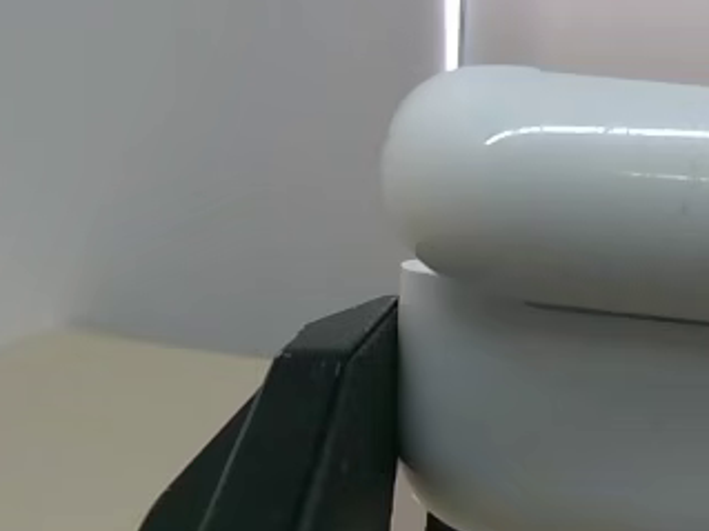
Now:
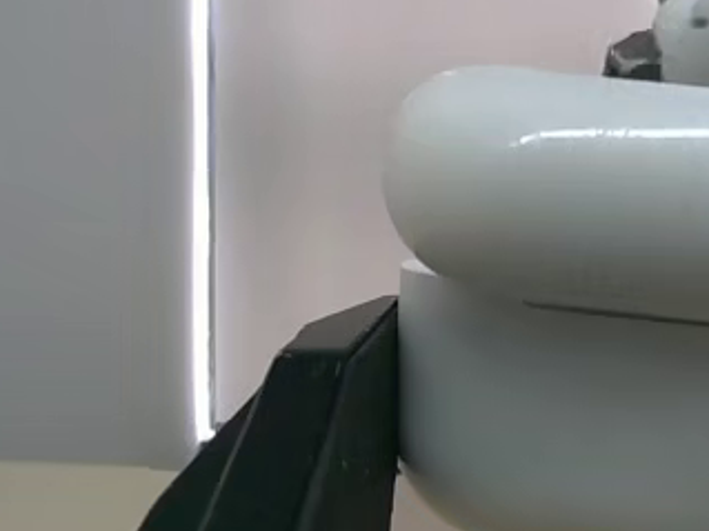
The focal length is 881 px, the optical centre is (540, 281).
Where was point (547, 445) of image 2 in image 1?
moved
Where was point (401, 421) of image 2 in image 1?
on the gripper
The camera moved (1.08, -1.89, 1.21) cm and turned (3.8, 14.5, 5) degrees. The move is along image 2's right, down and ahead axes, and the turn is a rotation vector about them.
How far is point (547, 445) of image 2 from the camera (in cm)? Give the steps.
In image 1: it moved, so can't triangulate
Estimated depth ≈ 9.1 cm
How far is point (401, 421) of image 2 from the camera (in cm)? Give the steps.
In image 1: it moves with the camera, so can't triangulate
Estimated depth ≈ 9.8 cm
